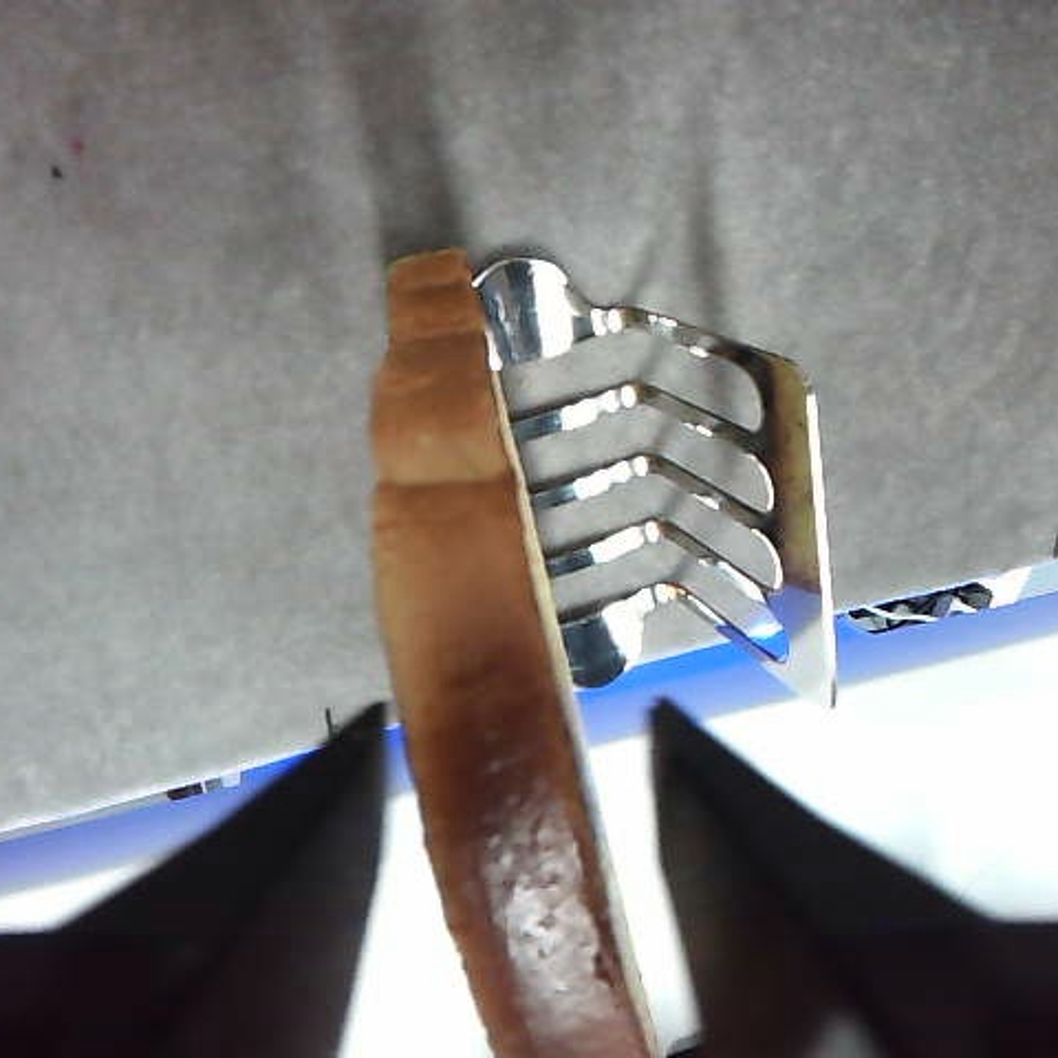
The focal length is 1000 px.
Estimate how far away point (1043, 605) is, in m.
0.314
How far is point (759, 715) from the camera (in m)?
0.301
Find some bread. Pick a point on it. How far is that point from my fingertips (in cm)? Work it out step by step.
Where the fingertips would meet: at (518, 732), depth ≈ 13.3 cm
Bread: at (470, 633), depth ≈ 10.3 cm
Forward = object depth - fingertip depth = 10.3 - 13.3 = -3.0 cm
Right of the fingertips ≈ -0.5 cm
Down from the fingertips ≈ -1.6 cm
Straight-line distance = sqrt(forward^2 + right^2 + down^2) = sqrt((-3.0)^2 + (-0.5)^2 + (-1.6)^2) = 3.4 cm
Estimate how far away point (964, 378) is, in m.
0.267
